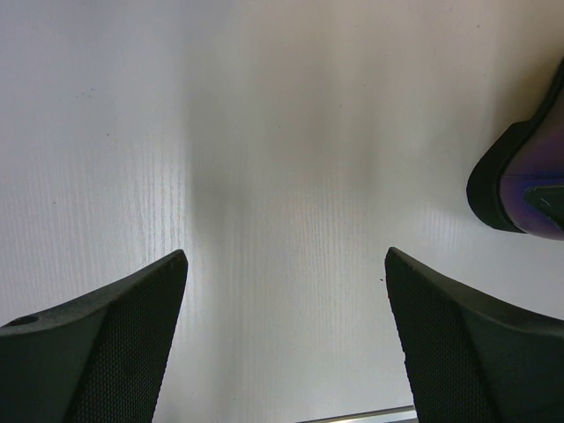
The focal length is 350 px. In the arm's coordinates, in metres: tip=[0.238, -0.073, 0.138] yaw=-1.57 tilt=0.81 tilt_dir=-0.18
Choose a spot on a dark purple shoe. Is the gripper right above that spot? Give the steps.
Dark purple shoe: at (515, 184)
Spot straight below the gripper: (254, 223)
Gap right in the picture ≈ 0.198 m
Gap up in the picture ≈ 0.031 m
Picture right, in the arm's axes = (cos(yaw), sin(yaw)) = (cos(-1.57), sin(-1.57)) = (0.001, -1.000)
Picture up, in the arm's axes = (-sin(yaw), cos(yaw)) = (1.000, 0.001)
Move = gap right × picture right + gap up × picture up = 0.198 × (0.001, -1.000) + 0.031 × (1.000, 0.001) = (0.031, -0.198) m
Target = tip + move = (0.238, -0.073) + (0.031, -0.198) = (0.269, -0.271) m
Length of the move = √(0.031² + (-0.198)²) = 0.200 m
Lined up (within 0.02 m)? 0.200 ≥ 0.02, so no
